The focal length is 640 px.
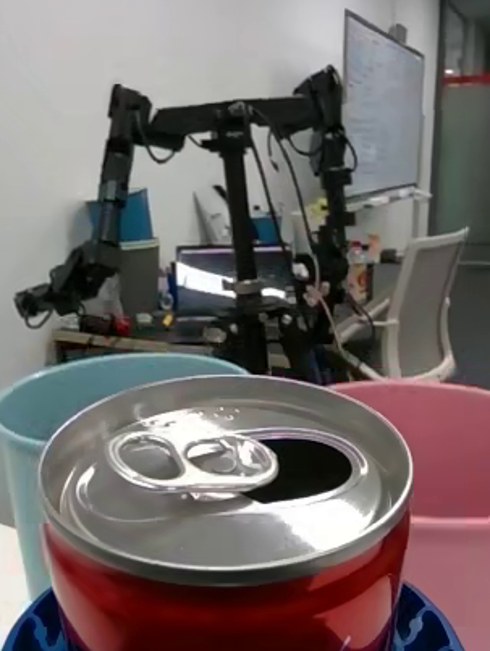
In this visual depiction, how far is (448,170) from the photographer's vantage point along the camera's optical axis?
22.225ft

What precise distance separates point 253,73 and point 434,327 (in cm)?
143.7

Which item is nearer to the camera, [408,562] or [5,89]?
[408,562]

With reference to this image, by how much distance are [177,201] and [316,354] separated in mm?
1645

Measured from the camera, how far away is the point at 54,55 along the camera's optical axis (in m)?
1.878

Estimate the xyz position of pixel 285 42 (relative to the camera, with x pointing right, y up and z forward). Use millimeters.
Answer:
(201, 1412, 3284)

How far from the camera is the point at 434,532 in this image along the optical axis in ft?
0.791

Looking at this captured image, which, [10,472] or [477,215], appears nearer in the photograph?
[10,472]

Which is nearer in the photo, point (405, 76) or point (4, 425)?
point (4, 425)

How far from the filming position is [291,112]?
0.913 m

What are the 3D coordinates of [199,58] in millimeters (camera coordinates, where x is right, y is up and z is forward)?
(-180, 1049, 2574)

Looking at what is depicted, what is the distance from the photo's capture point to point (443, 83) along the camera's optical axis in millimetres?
6632

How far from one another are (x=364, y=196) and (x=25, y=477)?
359.2 cm

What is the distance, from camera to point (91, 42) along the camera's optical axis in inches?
79.32

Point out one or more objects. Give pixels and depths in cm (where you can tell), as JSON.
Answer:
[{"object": "light blue bin", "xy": [47, 409], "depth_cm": 43.3}, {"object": "aluminum can", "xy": [232, 580]}]

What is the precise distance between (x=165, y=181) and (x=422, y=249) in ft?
3.214

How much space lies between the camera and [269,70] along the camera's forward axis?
3.131 m

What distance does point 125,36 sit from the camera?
7.080ft
